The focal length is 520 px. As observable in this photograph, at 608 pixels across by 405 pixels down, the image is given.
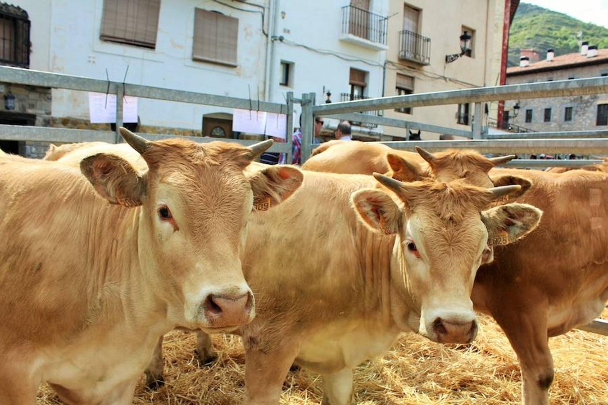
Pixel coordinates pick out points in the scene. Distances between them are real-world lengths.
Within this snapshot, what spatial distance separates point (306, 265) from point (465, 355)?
103 inches

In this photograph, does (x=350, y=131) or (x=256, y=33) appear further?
(x=256, y=33)

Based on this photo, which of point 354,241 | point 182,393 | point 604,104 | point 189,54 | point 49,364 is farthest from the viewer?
point 604,104

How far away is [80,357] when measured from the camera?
252 cm

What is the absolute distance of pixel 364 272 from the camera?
3.15m

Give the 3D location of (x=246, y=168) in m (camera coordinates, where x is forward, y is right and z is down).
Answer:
(2.86, -0.32, -0.18)

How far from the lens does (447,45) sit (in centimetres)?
2583

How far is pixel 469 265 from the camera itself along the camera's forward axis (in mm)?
2662

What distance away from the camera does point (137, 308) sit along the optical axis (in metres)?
2.57

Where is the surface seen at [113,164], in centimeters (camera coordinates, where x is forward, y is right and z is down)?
(237, -86, -17)

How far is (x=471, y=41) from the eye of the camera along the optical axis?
88.8 feet

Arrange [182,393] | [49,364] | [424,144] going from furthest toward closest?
1. [424,144]
2. [182,393]
3. [49,364]

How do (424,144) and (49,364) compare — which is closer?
(49,364)

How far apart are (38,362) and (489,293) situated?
278 centimetres

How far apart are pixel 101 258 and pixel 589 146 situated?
3.56m

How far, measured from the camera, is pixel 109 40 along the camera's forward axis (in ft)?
49.8

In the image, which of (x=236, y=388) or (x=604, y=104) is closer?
(x=236, y=388)

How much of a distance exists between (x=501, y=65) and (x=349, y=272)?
28303 mm

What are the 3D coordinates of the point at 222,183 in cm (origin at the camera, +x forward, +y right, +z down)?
(235, -37, -9)

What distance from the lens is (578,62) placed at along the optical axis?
47250 millimetres

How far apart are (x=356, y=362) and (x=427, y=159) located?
1356 mm

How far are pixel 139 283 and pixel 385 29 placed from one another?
22.1 meters

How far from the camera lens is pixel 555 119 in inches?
1948
